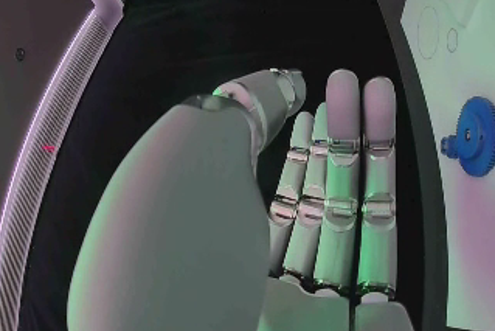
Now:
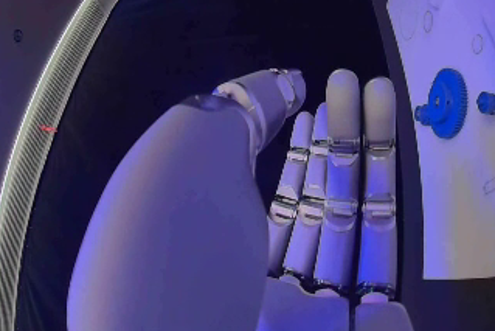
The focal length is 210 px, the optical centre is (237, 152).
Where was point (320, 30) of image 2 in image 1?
[327, 46]
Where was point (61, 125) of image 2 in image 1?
[64, 144]
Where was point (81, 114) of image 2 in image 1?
[84, 134]
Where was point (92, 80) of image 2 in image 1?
[95, 99]
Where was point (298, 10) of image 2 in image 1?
[304, 26]
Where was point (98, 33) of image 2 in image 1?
[101, 52]
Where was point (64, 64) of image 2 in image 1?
[67, 83]
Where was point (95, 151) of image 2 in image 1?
[97, 173]
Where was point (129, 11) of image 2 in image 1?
[132, 30]
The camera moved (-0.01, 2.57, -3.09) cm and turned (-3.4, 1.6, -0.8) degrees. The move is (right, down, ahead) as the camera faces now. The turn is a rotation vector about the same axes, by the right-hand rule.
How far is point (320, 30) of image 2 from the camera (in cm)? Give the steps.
In image 1: (327, 46)
Lens distortion: too large to triangulate
Depth ≈ 71.5 cm
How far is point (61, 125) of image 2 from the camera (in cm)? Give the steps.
In image 1: (64, 144)
Lens distortion: too large to triangulate
Depth ≈ 112.2 cm
